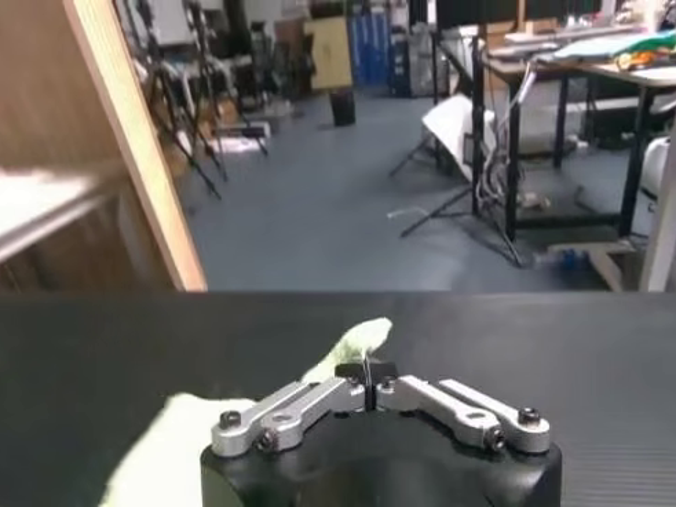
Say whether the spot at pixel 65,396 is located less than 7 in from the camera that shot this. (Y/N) N
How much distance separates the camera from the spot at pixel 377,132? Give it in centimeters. 435.7 cm
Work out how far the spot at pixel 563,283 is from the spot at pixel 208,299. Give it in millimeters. 1646 mm
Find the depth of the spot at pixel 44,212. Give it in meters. 0.830 m
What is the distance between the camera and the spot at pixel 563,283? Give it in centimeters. 173.1 cm
